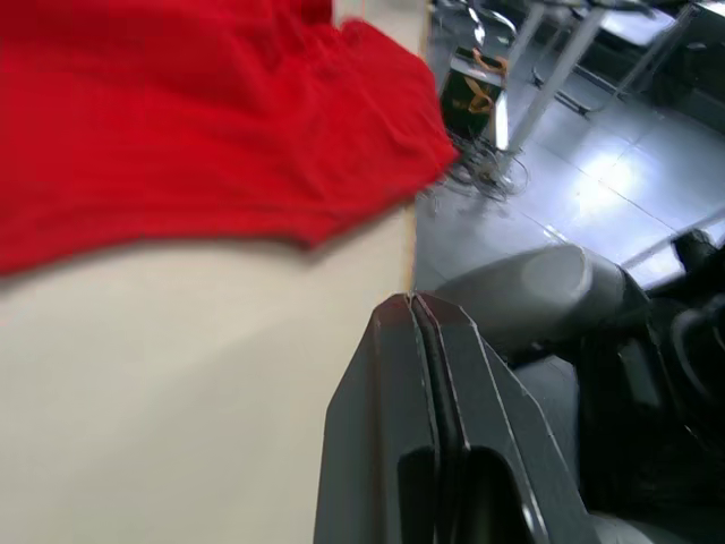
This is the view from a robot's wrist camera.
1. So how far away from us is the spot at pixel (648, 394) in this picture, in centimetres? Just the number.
30.0
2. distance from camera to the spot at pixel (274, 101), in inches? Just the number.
9.5
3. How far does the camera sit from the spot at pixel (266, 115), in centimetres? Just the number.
22.9
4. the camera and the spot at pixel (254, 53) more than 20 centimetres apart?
Yes
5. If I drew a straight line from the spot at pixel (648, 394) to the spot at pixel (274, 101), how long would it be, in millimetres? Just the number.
306
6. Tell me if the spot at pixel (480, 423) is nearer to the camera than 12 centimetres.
Yes
